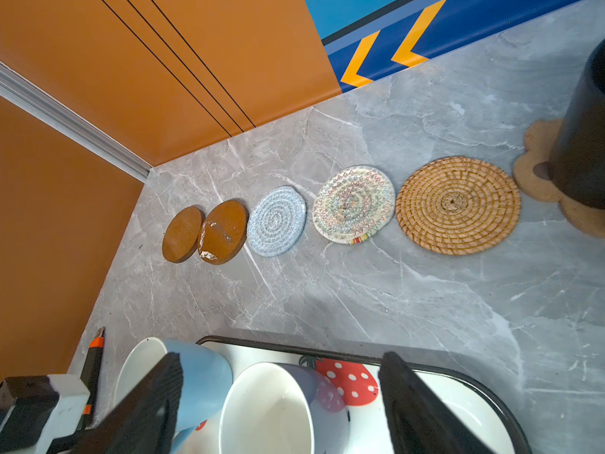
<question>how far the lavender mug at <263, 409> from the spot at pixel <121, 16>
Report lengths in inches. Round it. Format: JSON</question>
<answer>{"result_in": 22}</answer>
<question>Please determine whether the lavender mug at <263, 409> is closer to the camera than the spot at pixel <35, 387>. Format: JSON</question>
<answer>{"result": false}</answer>
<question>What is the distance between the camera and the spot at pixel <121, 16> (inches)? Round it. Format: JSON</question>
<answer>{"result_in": 15}</answer>
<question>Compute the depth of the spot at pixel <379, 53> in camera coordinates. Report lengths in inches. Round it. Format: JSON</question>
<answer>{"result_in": 16}</answer>
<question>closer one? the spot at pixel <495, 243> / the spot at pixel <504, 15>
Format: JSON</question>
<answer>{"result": "spot at pixel <495, 243>"}</answer>
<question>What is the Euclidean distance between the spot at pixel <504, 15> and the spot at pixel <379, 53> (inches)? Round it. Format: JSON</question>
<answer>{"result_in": 6}</answer>
